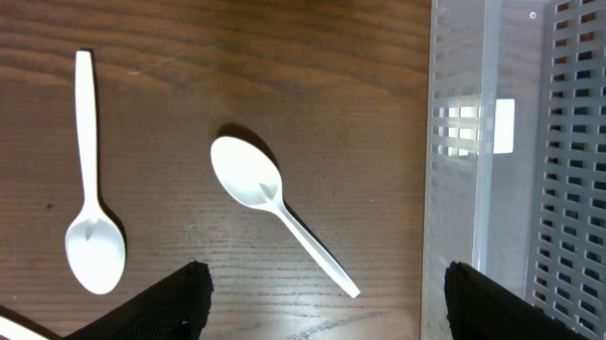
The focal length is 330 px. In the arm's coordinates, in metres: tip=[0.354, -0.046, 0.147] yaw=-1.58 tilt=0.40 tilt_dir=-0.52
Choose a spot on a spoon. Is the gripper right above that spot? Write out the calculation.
Spoon: pixel (264, 200)
Spot straight below the gripper: (282, 187)
Gap right in the image ≈ -0.013 m
Gap up in the image ≈ -0.009 m
Image right, in the arm's axes = (cos(yaw), sin(yaw)) = (cos(-1.58), sin(-1.58)) = (-0.009, -1.000)
Image up, in the arm's axes = (-sin(yaw), cos(yaw)) = (1.000, -0.009)
Move = gap right × image right + gap up × image up = -0.013 × (-0.009, -1.000) + (-0.009) × (1.000, -0.009) = (-0.009, 0.013) m
Goal = tip + move = (0.354, -0.046) + (-0.009, 0.013) = (0.345, -0.033) m
Distance to move = √((-0.009)² + 0.013²) = 0.016 m
Lined up (within 0.02 m)? 0.016 < 0.02, so yes
